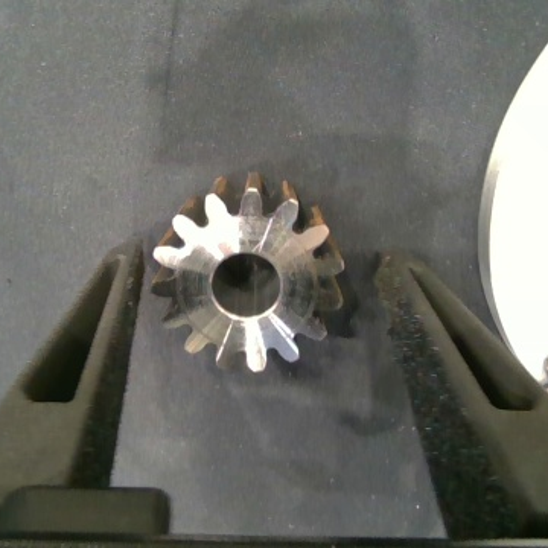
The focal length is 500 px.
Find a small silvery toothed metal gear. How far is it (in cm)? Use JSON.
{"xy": [258, 305], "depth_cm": 12.5}
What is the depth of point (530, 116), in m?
0.110
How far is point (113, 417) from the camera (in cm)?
8.8
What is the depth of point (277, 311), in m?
0.115
